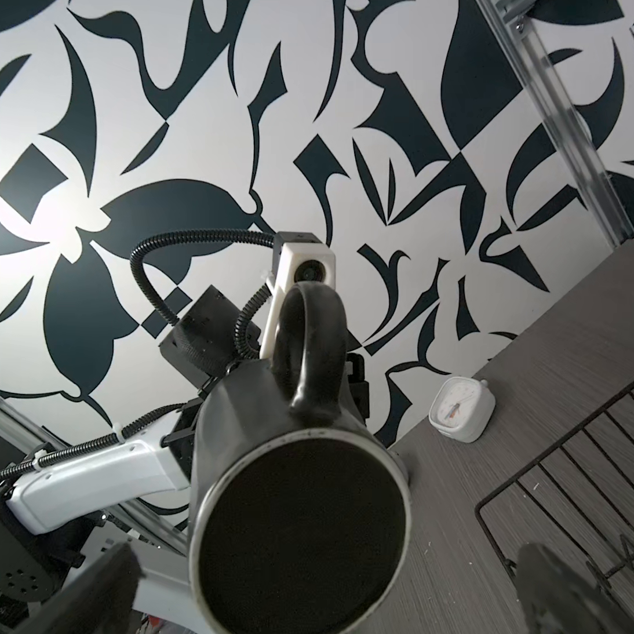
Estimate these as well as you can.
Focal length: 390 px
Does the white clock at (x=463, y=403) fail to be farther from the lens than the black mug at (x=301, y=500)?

no

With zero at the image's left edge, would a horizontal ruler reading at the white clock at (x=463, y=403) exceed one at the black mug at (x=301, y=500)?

yes

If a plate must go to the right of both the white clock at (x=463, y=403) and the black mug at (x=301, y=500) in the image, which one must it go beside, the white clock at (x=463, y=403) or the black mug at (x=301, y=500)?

the white clock

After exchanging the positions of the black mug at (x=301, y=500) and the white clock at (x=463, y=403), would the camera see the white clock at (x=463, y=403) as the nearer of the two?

yes

